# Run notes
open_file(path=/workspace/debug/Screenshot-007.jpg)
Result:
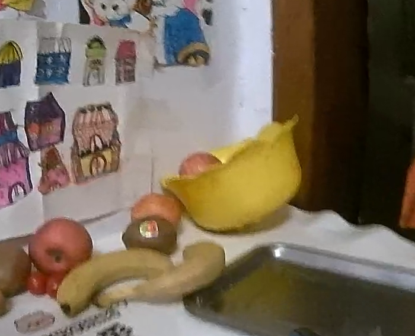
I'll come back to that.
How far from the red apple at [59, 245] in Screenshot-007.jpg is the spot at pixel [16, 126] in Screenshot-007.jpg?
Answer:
6.1 inches
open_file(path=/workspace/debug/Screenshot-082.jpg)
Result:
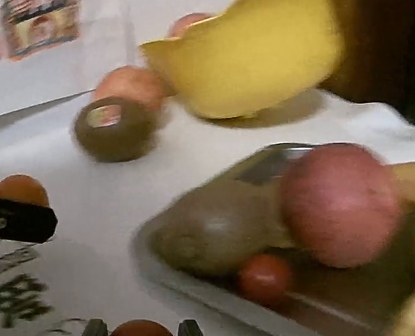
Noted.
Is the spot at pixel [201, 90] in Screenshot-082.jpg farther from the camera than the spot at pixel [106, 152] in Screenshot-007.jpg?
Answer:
no
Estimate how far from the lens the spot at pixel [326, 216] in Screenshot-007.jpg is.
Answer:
27.1 inches
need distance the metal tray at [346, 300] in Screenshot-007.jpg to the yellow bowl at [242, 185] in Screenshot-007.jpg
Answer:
7.8 inches
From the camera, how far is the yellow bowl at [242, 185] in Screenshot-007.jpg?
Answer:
22.1 inches
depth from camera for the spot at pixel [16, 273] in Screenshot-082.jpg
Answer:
9.2 inches
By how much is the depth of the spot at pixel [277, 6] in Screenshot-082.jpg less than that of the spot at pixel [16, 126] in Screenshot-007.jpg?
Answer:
5.8 inches
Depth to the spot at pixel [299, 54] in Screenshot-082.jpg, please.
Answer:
14.5 inches
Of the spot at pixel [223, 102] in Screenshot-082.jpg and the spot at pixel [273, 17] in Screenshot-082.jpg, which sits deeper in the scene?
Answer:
the spot at pixel [223, 102] in Screenshot-082.jpg
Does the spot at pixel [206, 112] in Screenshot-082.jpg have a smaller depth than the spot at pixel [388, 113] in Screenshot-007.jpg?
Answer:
yes
